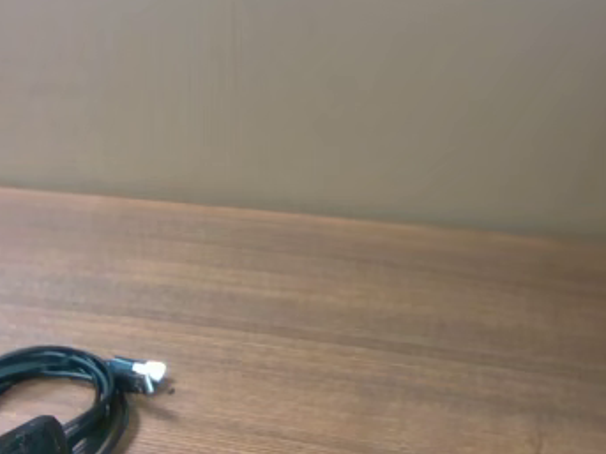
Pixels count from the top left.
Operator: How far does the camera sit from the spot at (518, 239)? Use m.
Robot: 0.590 meters
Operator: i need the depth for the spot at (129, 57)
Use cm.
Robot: 63.1 centimeters
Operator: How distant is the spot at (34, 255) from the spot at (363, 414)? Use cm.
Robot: 36.4 centimeters
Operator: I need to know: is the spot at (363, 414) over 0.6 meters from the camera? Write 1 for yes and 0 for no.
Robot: 0
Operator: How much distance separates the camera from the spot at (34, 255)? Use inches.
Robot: 22.1 inches
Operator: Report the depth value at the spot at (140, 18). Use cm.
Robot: 61.2 centimeters
